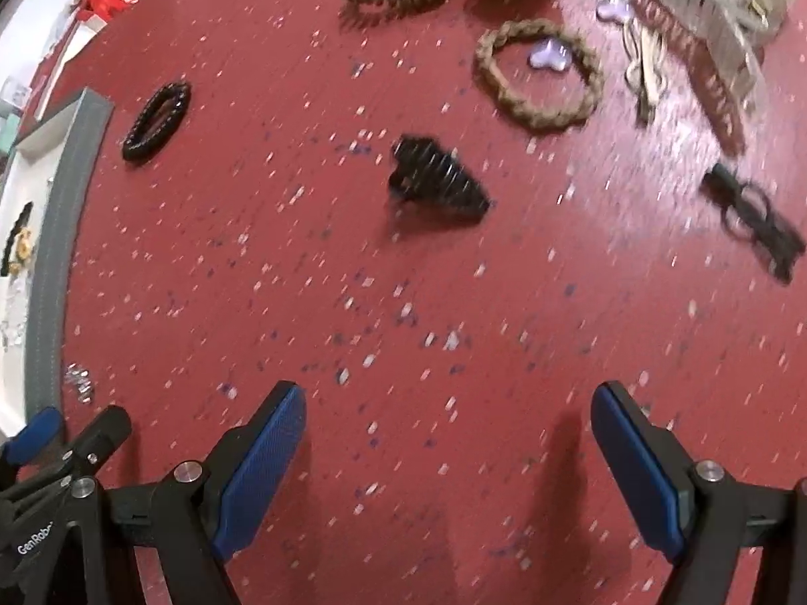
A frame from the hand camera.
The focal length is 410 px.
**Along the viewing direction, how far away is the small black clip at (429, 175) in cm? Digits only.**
14.3

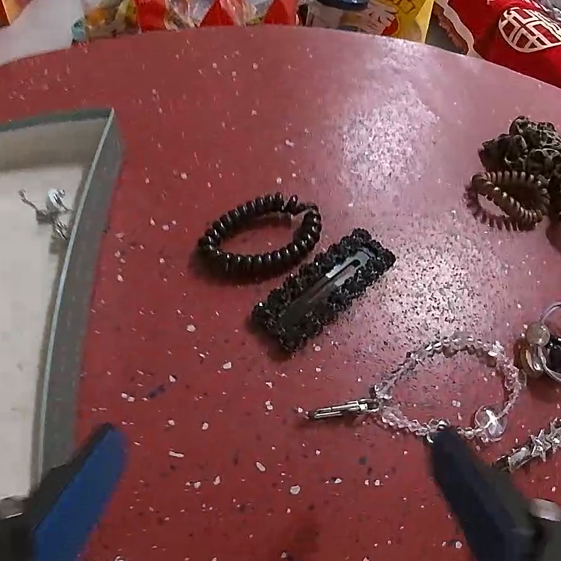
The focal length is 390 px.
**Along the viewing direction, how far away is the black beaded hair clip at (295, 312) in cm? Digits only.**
17.6

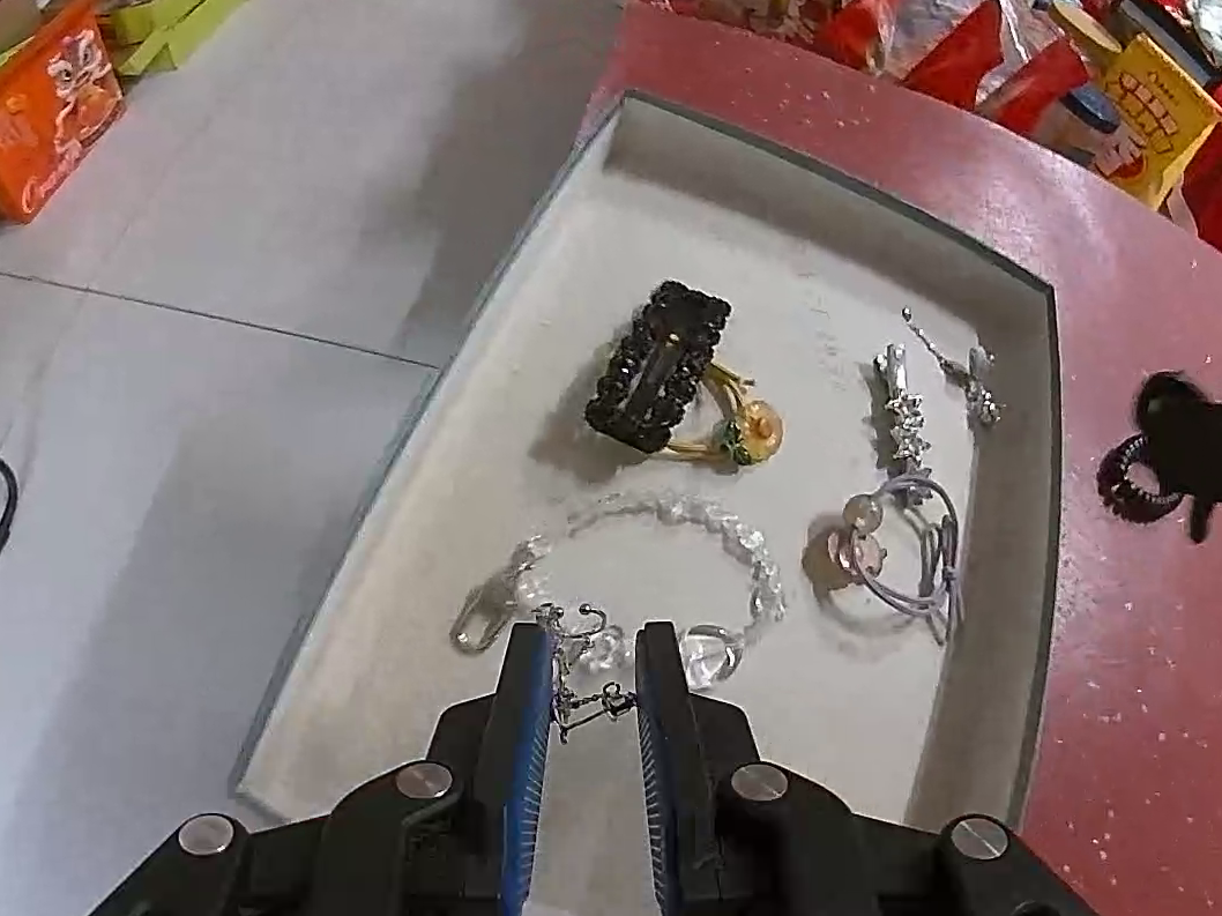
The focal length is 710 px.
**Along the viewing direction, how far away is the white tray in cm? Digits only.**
20.4

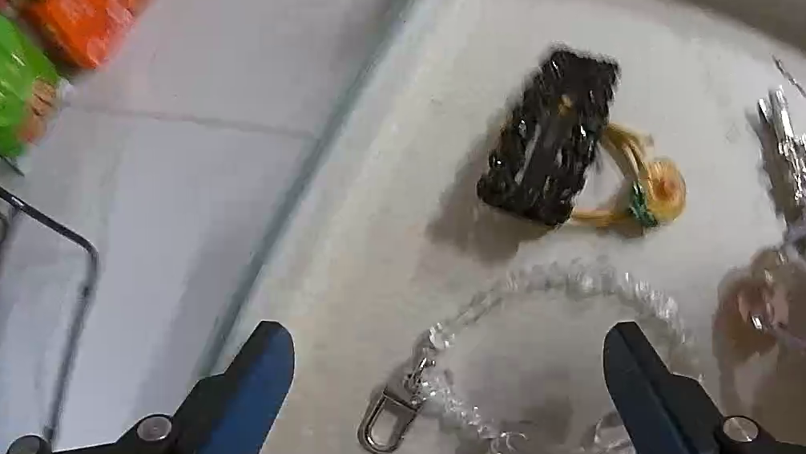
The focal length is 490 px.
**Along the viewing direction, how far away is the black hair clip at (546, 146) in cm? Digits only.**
14.4

